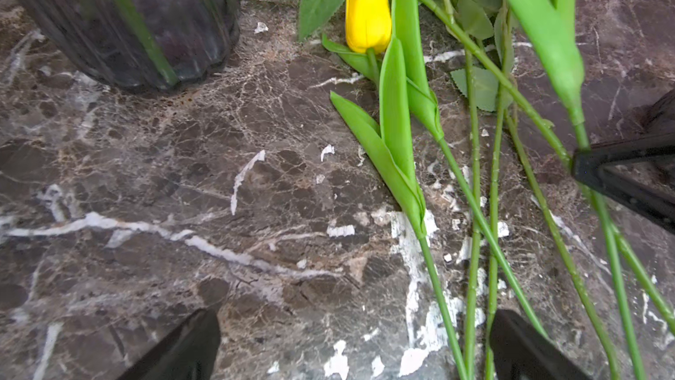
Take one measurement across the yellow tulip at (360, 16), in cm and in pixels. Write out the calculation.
Real size ≈ 3.1 cm
Opposite edges: (345, 16), (390, 16)
Size in pixels = 390 - 345 = 45 px
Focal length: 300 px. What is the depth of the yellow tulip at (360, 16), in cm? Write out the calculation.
Distance from the camera = focal length × real size / size in pixels = 300 × 3.1 / 45 = 20.7 cm
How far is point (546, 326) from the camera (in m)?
0.204
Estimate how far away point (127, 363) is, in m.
0.151
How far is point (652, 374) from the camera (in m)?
0.212
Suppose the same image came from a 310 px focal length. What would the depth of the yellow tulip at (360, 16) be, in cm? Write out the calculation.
Distance from the camera = focal length × real size / size in pixels = 310 × 3.1 / 45 = 21.4 cm
